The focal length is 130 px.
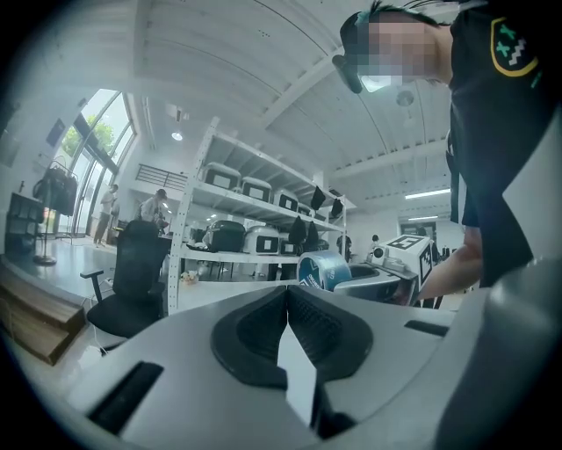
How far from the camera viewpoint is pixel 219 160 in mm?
1195

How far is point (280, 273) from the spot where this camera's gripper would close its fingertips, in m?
2.370

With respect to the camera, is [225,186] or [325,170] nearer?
[225,186]

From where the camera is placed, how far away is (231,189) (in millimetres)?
971

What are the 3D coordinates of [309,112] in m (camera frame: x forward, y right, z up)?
(1.599, 0.393, 1.637)

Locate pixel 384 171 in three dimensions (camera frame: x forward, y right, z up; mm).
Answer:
(2602, 2421, 1226)

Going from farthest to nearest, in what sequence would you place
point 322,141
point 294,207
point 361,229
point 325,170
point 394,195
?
point 361,229, point 394,195, point 325,170, point 322,141, point 294,207

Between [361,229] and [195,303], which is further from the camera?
[361,229]

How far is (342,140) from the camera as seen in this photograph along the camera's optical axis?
2.055 metres

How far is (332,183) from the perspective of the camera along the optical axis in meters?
3.471

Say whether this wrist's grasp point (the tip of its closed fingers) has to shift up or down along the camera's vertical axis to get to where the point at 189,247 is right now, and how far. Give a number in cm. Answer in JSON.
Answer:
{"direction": "down", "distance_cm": 10.1}

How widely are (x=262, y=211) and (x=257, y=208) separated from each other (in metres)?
0.094

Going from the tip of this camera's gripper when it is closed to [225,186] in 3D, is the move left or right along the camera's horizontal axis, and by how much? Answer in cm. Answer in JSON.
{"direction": "left", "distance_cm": 44.9}

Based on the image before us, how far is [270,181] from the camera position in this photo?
1.602 metres

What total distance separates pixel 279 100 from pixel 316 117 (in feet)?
2.057

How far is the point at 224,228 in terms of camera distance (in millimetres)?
1027

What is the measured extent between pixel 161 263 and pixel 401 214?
729.4cm

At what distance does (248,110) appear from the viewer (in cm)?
160.2

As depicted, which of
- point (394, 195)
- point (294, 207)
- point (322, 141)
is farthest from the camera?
point (394, 195)

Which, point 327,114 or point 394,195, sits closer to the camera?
point 327,114

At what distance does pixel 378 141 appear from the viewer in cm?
186.8

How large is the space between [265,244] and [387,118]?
2.491 meters

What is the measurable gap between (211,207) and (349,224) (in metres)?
5.865

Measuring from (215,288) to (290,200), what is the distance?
1.161 meters

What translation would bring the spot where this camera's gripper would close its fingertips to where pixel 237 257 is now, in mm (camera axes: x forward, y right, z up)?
(776, -325, -185)

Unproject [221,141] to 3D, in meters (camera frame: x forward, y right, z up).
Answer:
(0.926, -0.497, 0.661)

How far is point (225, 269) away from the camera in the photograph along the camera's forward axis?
10.396ft
